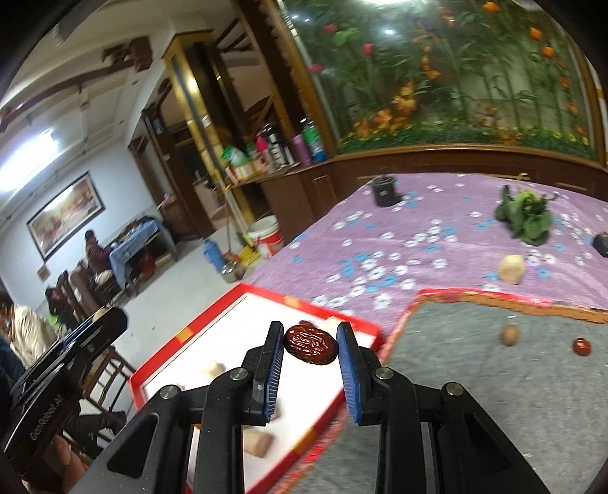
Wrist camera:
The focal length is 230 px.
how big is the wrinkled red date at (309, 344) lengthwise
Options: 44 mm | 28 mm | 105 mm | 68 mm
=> 28 mm
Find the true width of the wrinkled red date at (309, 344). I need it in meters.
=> 0.018 m
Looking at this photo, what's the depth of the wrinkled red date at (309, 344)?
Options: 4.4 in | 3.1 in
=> 4.4 in
